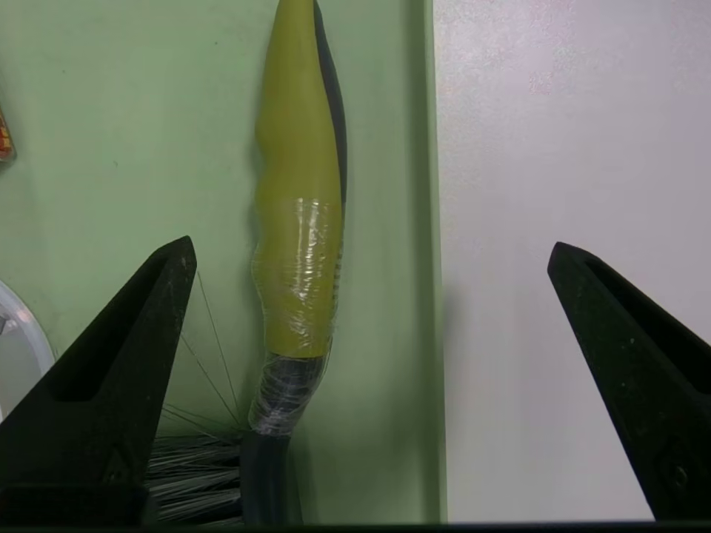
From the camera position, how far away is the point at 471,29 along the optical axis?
0.166 meters

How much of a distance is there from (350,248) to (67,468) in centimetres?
12.3

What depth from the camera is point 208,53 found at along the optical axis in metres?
0.161

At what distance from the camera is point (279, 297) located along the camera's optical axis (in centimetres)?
14.5

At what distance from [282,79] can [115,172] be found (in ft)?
0.235

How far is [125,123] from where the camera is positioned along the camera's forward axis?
0.534 feet

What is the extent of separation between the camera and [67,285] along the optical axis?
6.72 inches

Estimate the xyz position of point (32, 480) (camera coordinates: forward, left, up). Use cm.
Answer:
(5.9, 4.1, -2.8)

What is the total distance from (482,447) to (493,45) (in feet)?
0.497

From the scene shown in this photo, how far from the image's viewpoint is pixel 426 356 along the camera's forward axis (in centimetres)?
18.2

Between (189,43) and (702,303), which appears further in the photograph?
(702,303)

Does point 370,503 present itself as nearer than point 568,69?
No

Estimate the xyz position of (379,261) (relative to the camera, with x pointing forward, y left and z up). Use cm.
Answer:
(17.5, -0.9, 0.2)

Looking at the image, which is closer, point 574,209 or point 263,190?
point 263,190

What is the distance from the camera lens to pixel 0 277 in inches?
6.64

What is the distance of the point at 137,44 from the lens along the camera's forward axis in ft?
0.522

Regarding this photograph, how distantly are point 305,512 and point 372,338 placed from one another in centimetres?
7.8

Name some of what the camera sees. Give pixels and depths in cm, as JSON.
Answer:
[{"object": "brush", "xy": [298, 222], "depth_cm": 14.3}, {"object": "green tray", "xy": [132, 185], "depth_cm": 16.6}]
